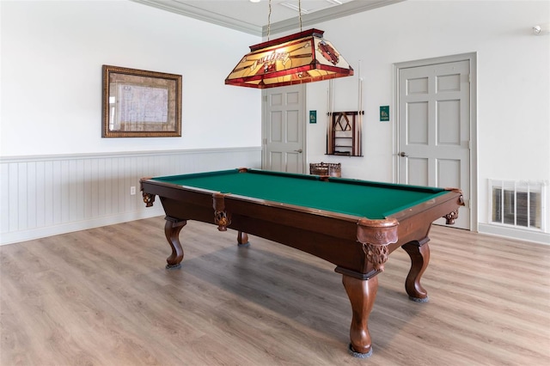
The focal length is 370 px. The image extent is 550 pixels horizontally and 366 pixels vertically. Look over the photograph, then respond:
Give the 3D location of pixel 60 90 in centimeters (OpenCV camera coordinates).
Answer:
(-248, -107, 426)

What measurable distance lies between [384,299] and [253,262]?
1247 mm

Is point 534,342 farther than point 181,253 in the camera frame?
No

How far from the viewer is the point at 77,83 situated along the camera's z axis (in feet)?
14.4

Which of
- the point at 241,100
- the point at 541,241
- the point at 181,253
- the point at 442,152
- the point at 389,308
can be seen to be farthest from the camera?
the point at 241,100

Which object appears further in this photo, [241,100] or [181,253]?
[241,100]

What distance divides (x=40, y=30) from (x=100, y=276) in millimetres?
2897

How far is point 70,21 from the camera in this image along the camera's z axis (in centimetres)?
428

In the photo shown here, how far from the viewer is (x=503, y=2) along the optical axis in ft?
13.1

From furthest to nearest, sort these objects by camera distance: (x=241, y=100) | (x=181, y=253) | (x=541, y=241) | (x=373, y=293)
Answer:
(x=241, y=100) > (x=541, y=241) > (x=181, y=253) > (x=373, y=293)

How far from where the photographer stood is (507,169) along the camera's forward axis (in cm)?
409

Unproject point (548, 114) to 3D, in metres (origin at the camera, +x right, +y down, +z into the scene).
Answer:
(2.81, -0.70, 3.78)

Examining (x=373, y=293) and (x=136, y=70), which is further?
(x=136, y=70)

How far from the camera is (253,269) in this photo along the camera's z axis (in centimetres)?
320

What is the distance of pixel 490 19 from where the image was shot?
161 inches

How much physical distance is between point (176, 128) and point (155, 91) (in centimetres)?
59

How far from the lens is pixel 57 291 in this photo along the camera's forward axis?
272 cm

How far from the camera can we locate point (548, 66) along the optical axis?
3746mm

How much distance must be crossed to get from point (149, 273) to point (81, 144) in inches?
89.8

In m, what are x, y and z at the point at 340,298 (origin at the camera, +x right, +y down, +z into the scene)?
(0.47, 0.82, 2.62)

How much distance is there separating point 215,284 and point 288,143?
3.84 m

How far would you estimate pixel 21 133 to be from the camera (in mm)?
4000

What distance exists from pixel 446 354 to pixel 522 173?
290cm
